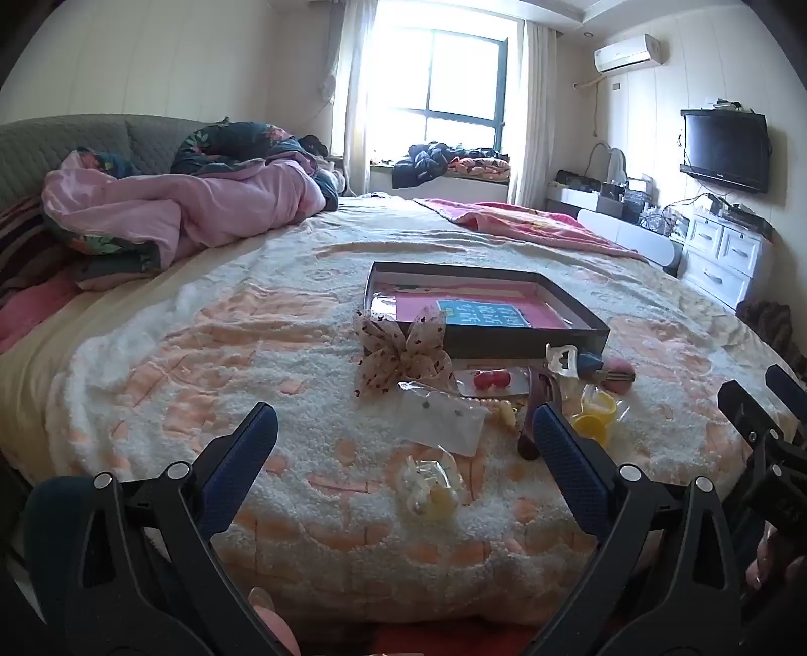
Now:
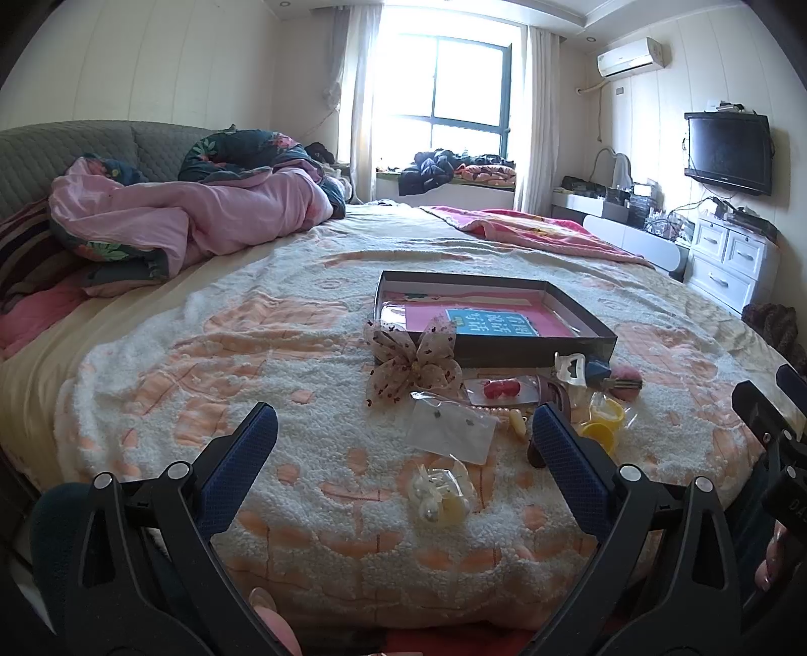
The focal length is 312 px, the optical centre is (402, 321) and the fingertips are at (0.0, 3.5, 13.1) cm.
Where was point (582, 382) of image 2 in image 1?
[574, 374]
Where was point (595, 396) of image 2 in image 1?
[587, 389]
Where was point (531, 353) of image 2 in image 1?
[523, 344]
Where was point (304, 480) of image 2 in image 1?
[292, 472]
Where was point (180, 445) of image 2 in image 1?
[170, 437]
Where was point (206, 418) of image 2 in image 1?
[195, 409]
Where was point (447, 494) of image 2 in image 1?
[435, 486]
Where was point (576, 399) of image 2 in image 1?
[568, 391]
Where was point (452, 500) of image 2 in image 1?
[440, 492]
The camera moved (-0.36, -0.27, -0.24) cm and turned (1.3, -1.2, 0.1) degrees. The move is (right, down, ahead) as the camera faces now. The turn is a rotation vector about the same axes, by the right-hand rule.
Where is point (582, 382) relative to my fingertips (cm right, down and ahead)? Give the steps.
Same point in image 1: (574, 374)
Lens distortion: too large to triangulate
Depth ≈ 24.9 cm
Right of the camera ≈ 16.6 cm
Down from the camera ≈ 5.6 cm
Offset = (right, down, depth) - fingertips = (16.6, 5.6, 24.9) - (0.0, 3.5, 13.1) = (16.6, 2.1, 11.8) cm
Between the fingers? no
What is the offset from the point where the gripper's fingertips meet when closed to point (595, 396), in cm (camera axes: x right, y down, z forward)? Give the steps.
Same point in image 1: (587, 389)
Lens distortion: too large to triangulate
Depth ≈ 25.0 cm
Right of the camera ≈ 18.4 cm
Down from the camera ≈ 7.2 cm
Offset = (right, down, depth) - fingertips = (18.4, 7.2, 25.0) - (0.0, 3.5, 13.1) = (18.4, 3.7, 11.9) cm
Between the fingers? no
